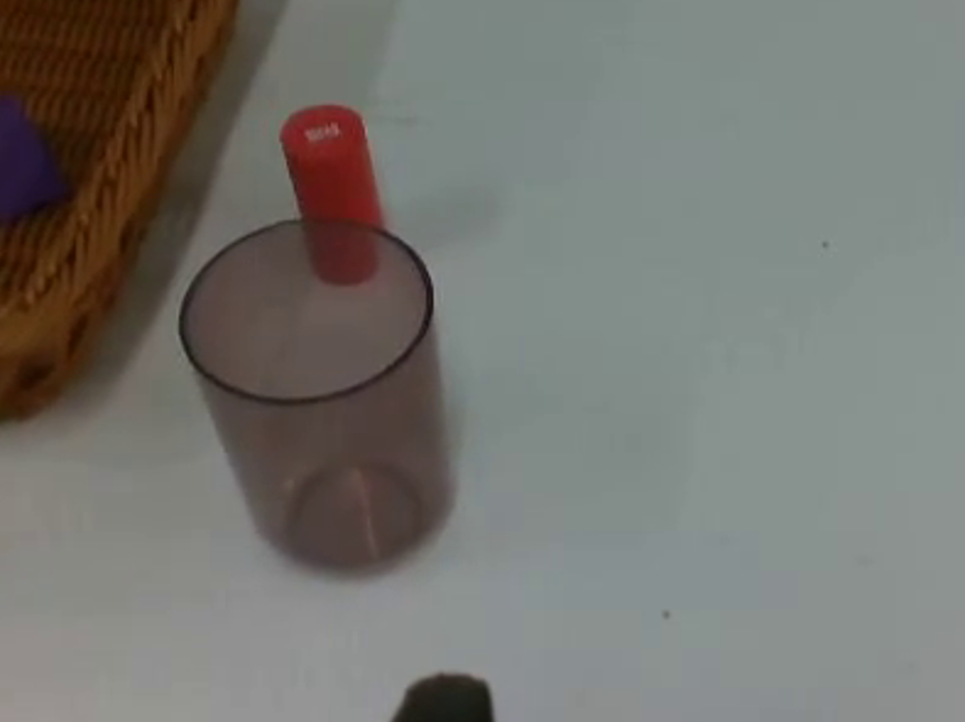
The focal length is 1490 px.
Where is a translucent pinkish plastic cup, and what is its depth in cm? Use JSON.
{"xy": [314, 358], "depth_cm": 46.0}
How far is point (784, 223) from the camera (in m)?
0.562
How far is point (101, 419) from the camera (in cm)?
50.9
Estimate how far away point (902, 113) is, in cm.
60.2
